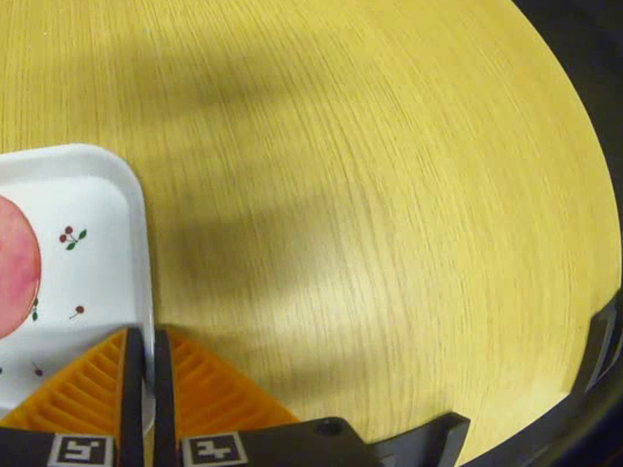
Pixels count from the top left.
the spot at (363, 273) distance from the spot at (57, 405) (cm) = 12.8
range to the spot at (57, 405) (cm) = 8.0
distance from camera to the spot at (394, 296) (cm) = 16.7
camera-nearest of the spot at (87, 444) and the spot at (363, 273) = spot at (87, 444)
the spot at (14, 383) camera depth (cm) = 12.6
